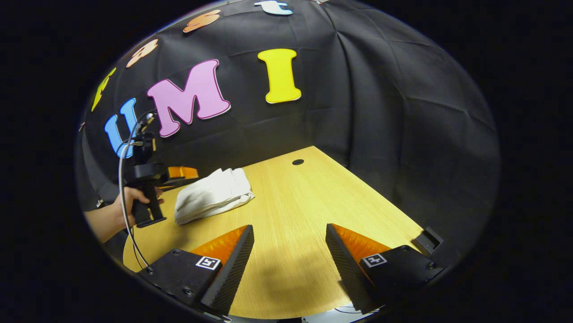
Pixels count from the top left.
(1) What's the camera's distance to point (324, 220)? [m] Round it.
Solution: Its depth is about 0.32 meters.
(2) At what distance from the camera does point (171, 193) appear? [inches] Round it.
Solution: It's 25 inches away.
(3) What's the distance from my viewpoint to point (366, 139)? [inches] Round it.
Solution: Approximately 26 inches.
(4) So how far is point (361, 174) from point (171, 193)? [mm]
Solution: Close to 1146 millimeters.
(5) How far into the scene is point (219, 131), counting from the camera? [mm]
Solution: It's 571 millimeters away.
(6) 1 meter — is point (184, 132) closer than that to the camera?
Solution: Yes.
